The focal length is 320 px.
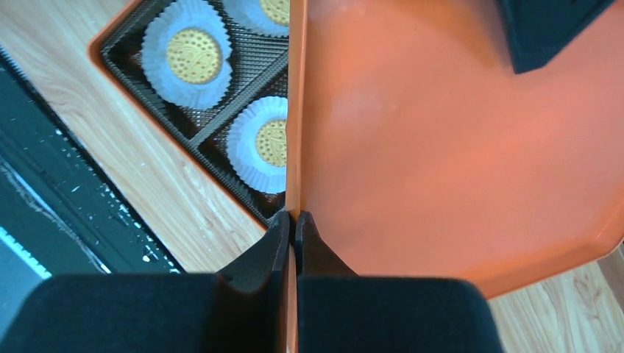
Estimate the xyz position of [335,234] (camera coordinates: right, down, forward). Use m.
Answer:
(0.014, 0.032, 0.170)

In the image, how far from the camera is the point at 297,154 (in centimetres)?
13.8

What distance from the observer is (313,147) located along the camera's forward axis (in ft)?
0.49

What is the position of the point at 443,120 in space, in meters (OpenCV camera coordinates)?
(0.070, -0.028, 0.165)

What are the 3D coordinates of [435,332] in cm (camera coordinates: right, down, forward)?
(1.2, 1.5, 3.0)

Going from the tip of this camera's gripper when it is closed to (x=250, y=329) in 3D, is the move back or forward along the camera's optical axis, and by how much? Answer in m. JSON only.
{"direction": "back", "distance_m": 0.096}

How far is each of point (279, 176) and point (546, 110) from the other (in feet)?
0.75

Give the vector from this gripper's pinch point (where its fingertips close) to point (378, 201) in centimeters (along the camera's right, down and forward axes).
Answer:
(4.4, -0.5, 2.3)

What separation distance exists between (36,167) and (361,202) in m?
0.34

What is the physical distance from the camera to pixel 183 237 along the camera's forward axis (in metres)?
0.35

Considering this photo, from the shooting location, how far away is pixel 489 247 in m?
0.22

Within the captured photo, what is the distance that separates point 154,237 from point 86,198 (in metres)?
0.08

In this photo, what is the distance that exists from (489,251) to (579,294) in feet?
1.11

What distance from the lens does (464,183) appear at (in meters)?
0.19

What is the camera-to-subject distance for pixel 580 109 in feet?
0.63

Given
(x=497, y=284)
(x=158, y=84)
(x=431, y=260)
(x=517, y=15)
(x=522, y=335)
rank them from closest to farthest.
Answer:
(x=517, y=15), (x=431, y=260), (x=497, y=284), (x=158, y=84), (x=522, y=335)

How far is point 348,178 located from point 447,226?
0.269ft

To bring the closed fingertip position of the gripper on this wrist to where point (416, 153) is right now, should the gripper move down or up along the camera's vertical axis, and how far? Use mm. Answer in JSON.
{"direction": "up", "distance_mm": 31}

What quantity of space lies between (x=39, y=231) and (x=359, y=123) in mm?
374

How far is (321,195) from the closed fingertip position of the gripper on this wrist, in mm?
17

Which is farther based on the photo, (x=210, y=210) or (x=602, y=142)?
(x=210, y=210)

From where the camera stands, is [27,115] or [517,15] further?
[27,115]

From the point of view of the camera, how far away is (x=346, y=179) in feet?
0.53

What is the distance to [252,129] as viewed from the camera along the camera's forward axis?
12.19 inches

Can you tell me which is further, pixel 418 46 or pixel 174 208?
pixel 174 208

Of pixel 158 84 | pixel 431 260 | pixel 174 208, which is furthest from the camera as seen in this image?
pixel 174 208

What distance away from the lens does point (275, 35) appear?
0.950ft
